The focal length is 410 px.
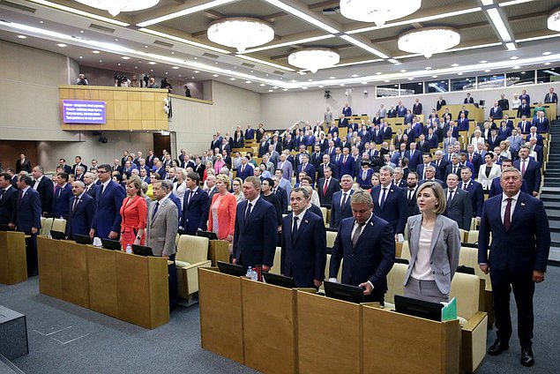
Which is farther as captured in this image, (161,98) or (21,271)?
(161,98)

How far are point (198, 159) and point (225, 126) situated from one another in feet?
23.0

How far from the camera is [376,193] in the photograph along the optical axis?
5250 millimetres

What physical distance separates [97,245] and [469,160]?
7613mm

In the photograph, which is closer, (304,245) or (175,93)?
(304,245)

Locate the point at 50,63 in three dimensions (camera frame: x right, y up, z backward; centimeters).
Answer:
(-734, 397, -1308)

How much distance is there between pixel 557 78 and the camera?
16219mm

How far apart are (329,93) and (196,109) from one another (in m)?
7.02

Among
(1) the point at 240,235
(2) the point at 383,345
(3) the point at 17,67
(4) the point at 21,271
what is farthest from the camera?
(3) the point at 17,67

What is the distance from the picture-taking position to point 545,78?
651 inches

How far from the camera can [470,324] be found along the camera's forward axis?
2.91 meters

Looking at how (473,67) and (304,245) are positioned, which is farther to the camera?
(473,67)

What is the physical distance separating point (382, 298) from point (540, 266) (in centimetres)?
118

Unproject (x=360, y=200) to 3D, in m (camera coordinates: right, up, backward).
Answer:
(0.58, -0.10, -2.94)

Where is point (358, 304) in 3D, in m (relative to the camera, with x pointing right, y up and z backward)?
(0.49, -0.73, -2.54)

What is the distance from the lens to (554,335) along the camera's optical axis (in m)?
3.71

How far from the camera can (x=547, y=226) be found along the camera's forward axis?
3.05 m

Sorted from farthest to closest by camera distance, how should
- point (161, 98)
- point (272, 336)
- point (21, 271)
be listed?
1. point (161, 98)
2. point (21, 271)
3. point (272, 336)

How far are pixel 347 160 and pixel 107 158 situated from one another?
950 cm

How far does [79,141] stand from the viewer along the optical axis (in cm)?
1390

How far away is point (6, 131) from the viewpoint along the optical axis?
39.4 feet

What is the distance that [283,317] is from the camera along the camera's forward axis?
292cm

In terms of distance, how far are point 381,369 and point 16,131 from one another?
13254 millimetres
